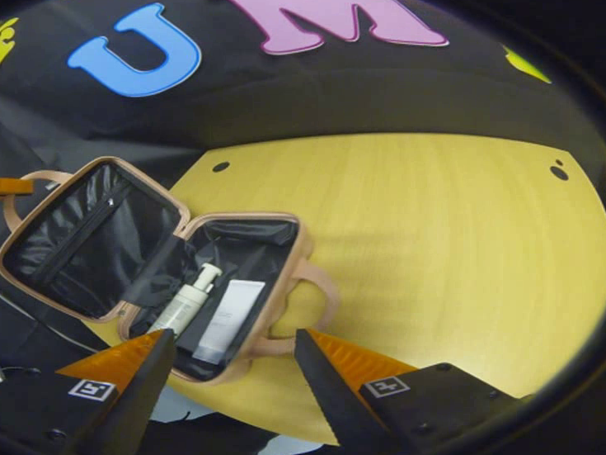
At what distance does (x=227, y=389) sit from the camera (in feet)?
0.857

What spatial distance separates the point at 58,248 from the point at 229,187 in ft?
1.407

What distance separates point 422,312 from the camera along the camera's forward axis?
0.925 ft

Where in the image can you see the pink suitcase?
(160, 267)

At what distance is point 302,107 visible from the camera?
0.551 m

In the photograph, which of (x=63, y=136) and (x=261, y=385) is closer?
(x=261, y=385)

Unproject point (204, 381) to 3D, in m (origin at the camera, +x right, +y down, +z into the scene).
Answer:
(-0.105, 0.210, 0.228)

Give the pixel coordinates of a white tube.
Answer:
(230, 319)

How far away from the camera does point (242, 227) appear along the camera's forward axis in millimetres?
413

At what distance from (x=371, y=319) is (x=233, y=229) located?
0.917 feet

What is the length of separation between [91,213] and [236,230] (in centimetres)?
26.4

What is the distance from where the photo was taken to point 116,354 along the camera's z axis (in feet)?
0.260

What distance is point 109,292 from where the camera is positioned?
32.5cm

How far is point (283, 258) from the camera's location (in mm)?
384

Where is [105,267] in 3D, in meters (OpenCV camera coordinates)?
(-0.336, 0.072, 0.325)

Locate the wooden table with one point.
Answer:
(440, 250)

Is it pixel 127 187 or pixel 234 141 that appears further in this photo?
pixel 234 141

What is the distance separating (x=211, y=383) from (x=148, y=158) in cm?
70.5

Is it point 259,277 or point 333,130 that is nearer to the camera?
point 259,277

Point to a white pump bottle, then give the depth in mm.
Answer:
(186, 302), 328 mm

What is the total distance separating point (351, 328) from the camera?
299mm
